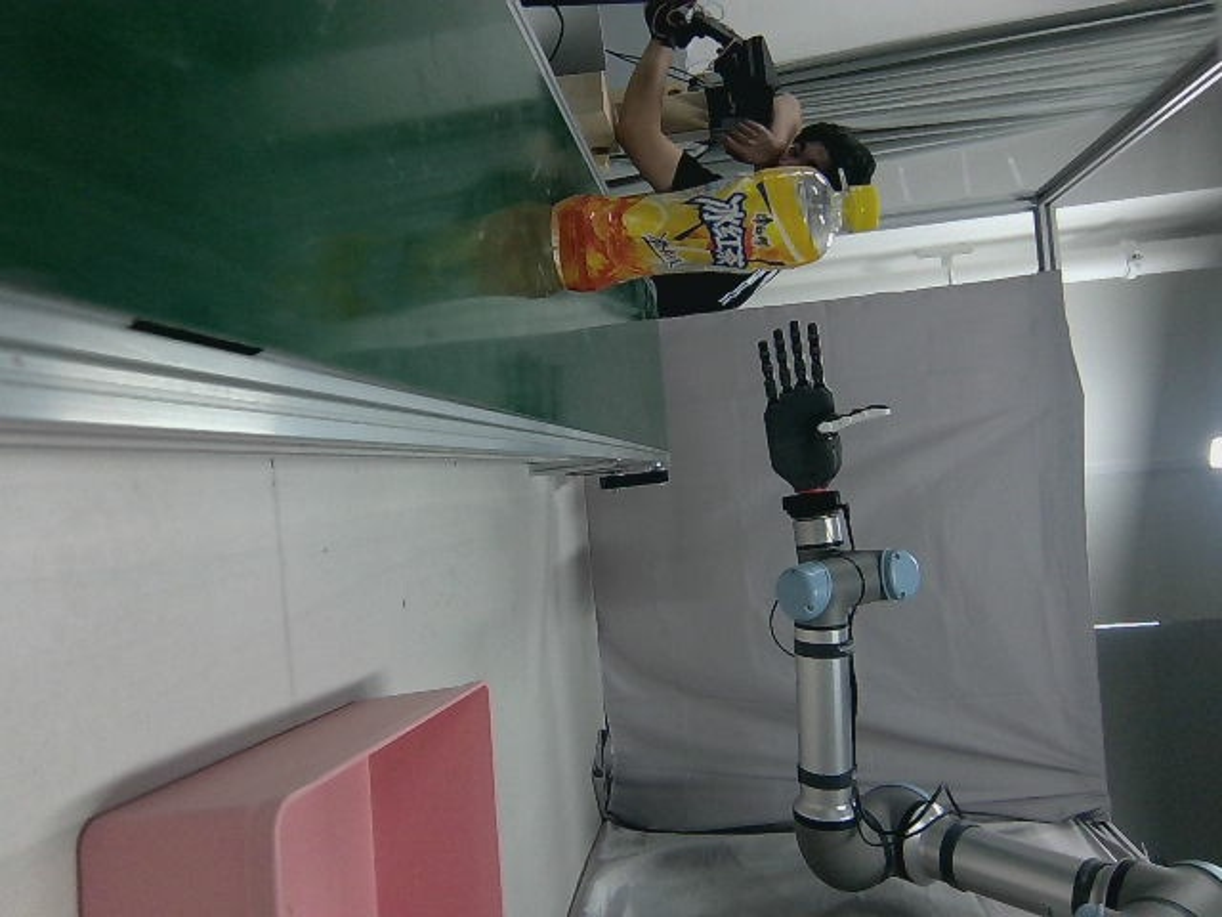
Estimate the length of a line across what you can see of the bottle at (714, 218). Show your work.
Physical size ≈ 5.9 cm
Endpoints: (710, 183), (722, 270)
Size in the image = √((722 − 710)² + (270 − 183)²) = 88 px
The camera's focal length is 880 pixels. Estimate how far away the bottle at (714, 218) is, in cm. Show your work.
Distance from the camera = focal length × physical size / size in the image = 880 × 5.9 / 88 = 59.0 cm
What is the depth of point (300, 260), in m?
0.234
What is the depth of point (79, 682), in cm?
41.0
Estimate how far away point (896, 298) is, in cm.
166.5
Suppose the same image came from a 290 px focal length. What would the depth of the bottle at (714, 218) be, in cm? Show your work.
Distance from the camera = focal length × physical size / size in the image = 290 × 5.9 / 88 = 19.4 cm
